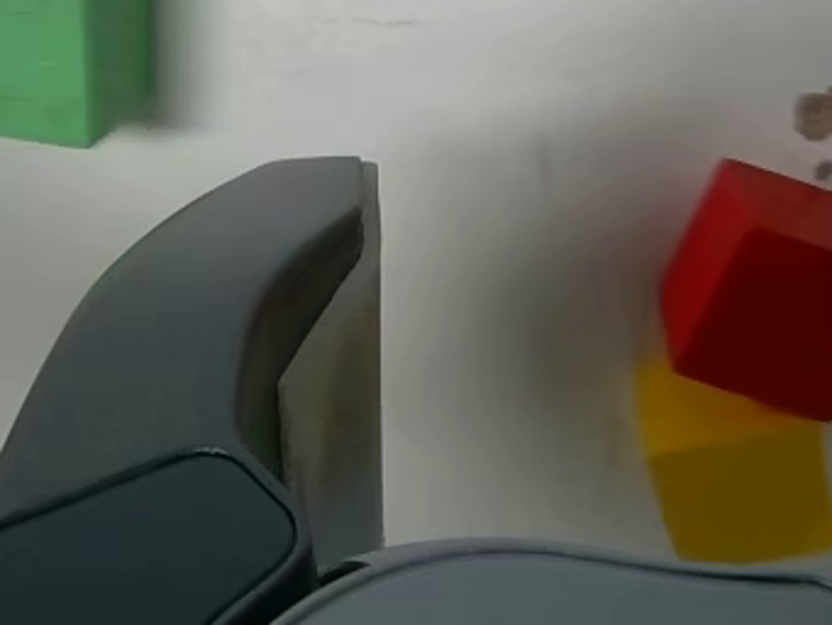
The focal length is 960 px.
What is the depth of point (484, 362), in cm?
26.6
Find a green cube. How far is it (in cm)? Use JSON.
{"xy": [35, 18], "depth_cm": 20.1}
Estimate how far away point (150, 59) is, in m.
0.240
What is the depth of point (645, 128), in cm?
22.7
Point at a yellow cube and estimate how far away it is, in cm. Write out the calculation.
Location: (738, 472)
Edges: (649, 471), (820, 443)
Span in the image = sqrt((820 - 649)^2 + (471 - 443)^2) = 173 px
Physical span: about 4.0 cm
Depth = focal length * physical span / span in the image = 960 * 4.0 / 173 = 22.2 cm
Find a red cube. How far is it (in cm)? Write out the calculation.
Location: (786, 289)
Edges: (751, 397), (824, 192)
Span in the image = sqrt((824 - 751)^2 + (397 - 192)^2) = 218 px
Physical span: about 5.0 cm
Depth = focal length * physical span / span in the image = 960 * 5.0 / 218 = 22.0 cm
